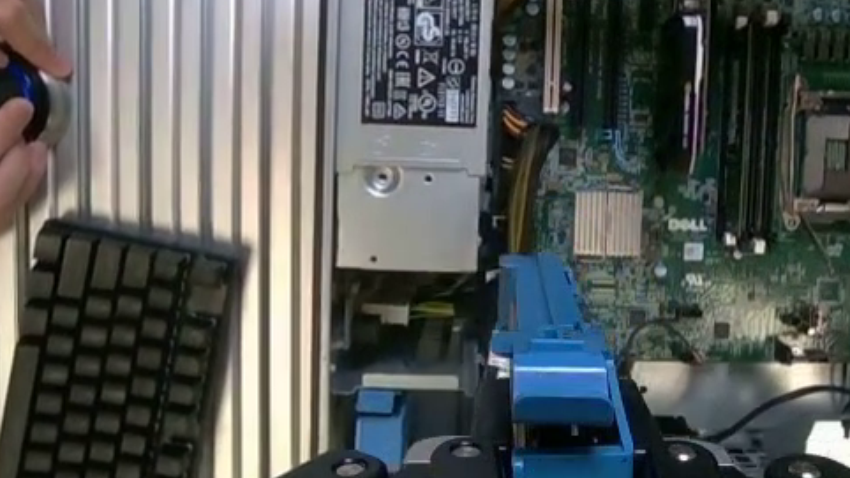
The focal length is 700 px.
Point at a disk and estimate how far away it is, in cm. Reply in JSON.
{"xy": [563, 440], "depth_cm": 11.9}
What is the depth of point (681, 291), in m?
0.471
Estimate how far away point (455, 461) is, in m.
0.105
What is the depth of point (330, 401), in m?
0.313
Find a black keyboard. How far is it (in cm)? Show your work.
Position in the image: (99, 410)
Edges: (5, 406), (199, 441)
Size in pixels = sqrt((199 - 5)^2 + (441 - 406)^2) = 197 px
Actual size: about 12.2 cm
Depth = focal length * actual size / size in pixels = 700 * 12.2 / 197 = 43.4 cm
